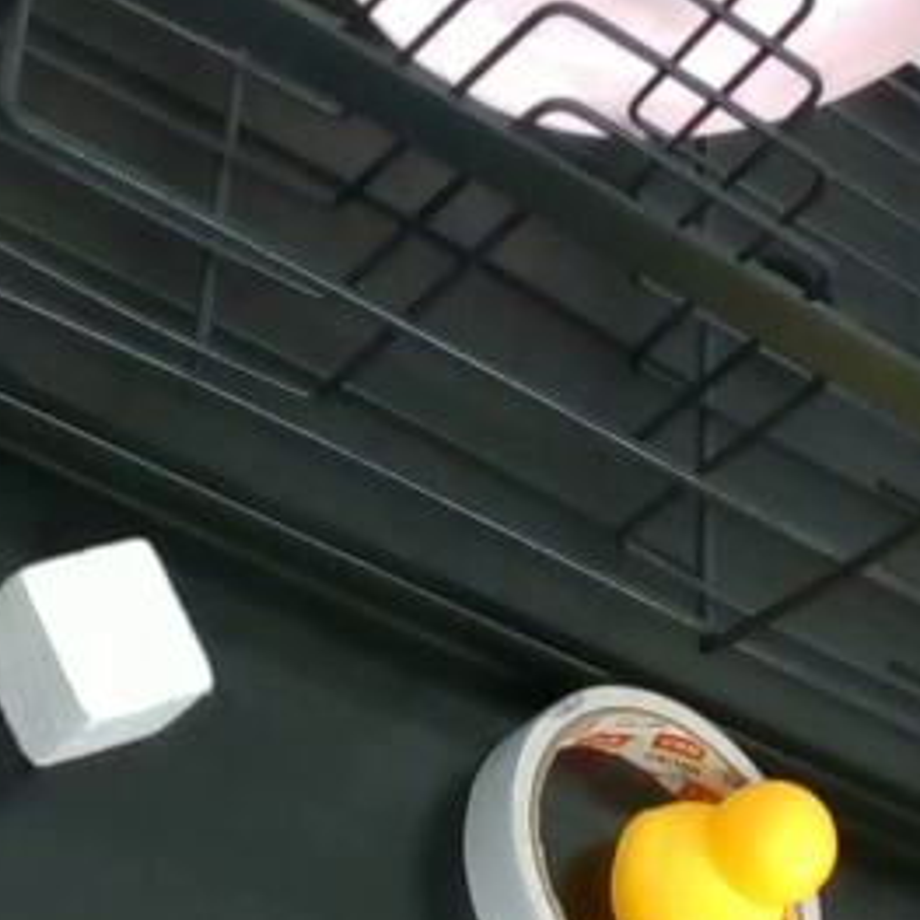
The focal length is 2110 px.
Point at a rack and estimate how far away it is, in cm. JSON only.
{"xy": [757, 421], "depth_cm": 60.9}
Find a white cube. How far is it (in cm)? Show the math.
Pixel: (89, 648)
Edges: (47, 562), (129, 739)
Size in pixels = sqrt((129 - 47)**2 + (739 - 562)**2) = 195 px
Real size ~ 4.0 cm
Distance = focal length * real size / size in pixels = 2110 * 4.0 / 195 = 43.3 cm
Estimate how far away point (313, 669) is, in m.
0.491
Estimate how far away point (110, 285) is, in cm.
49.1
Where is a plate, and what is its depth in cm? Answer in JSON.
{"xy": [585, 19], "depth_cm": 56.2}
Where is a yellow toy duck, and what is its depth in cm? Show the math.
Pixel: (711, 876)
Edges: (618, 917), (830, 869)
Size in pixels = sqrt((830 - 618)**2 + (917 - 869)**2) = 217 px
Real size ~ 4.9 cm
Distance = focal length * real size / size in pixels = 2110 * 4.9 / 217 = 47.6 cm
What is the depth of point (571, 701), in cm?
50.4
